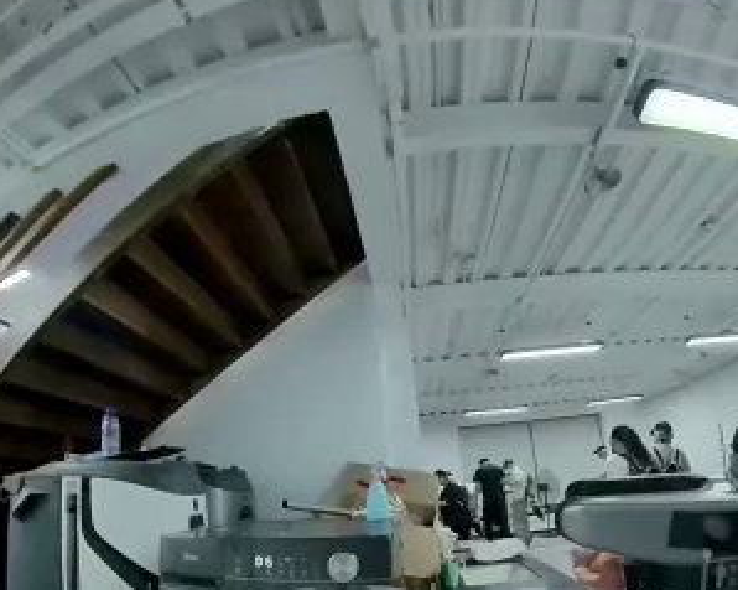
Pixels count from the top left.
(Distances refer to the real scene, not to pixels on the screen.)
[INFO] pixel (211, 452) to pixel (342, 283) dist: 1.49 m
[INFO] wooden staircase (x, y): (172, 278)
